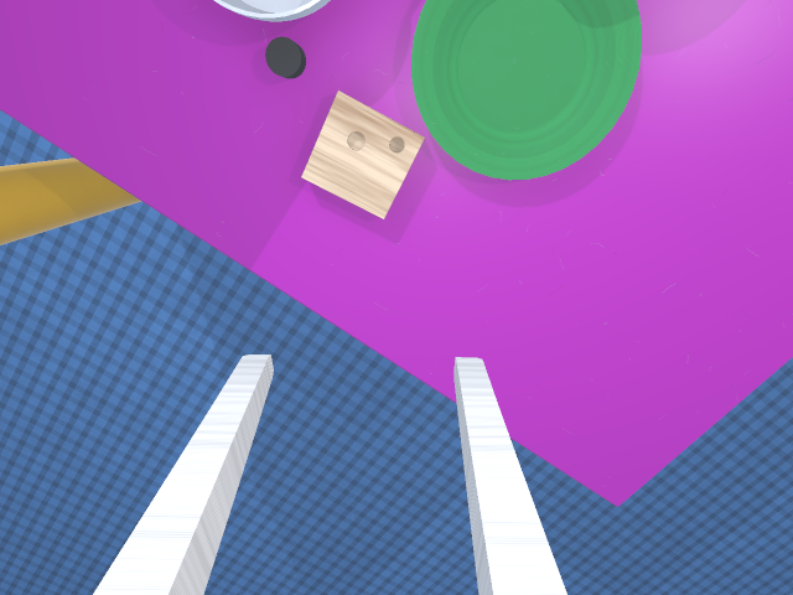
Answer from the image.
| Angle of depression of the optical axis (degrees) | 69 |
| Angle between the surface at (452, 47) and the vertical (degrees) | 67 |
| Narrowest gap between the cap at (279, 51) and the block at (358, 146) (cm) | 3.5 |
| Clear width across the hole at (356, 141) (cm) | 1.6 |
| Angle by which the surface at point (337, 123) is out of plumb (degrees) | 90 |
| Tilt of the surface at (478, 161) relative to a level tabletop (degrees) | 23 |
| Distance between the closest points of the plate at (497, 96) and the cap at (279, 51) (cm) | 8.9 |
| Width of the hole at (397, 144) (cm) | 1.3 |
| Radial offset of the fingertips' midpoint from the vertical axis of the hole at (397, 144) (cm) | 4.2 |
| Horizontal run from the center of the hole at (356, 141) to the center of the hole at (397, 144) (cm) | 3.5 |
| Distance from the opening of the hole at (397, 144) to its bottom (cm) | 1.0 |
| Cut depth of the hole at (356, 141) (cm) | 0.5 |
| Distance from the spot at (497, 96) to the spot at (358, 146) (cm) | 12.7 |
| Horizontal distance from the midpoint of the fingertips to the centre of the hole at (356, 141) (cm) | 5.3 |
